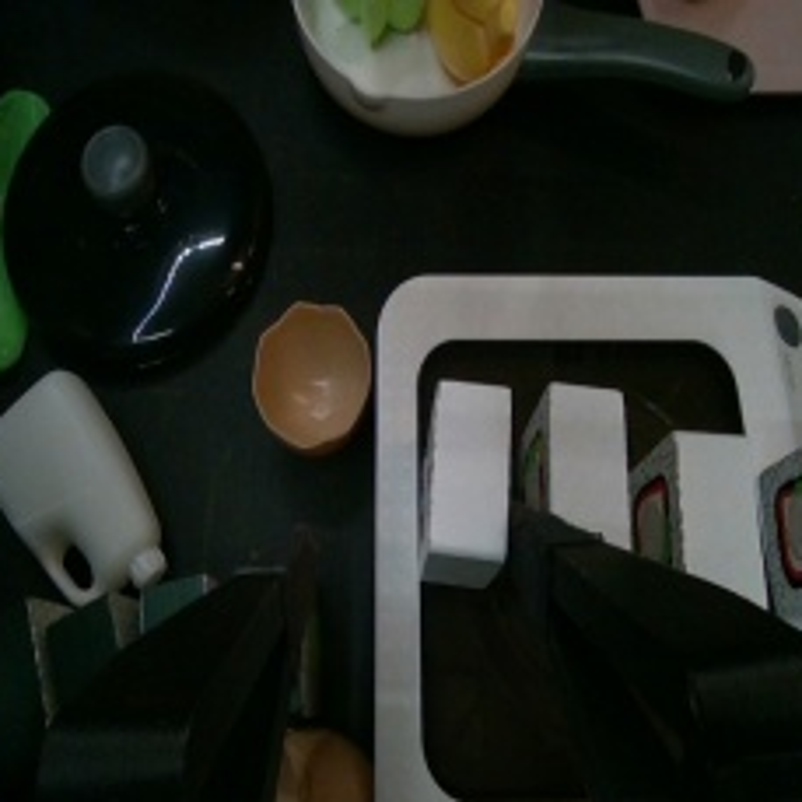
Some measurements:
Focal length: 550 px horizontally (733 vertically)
| the black lid at (138,211) breadth | 10.7 centimetres |
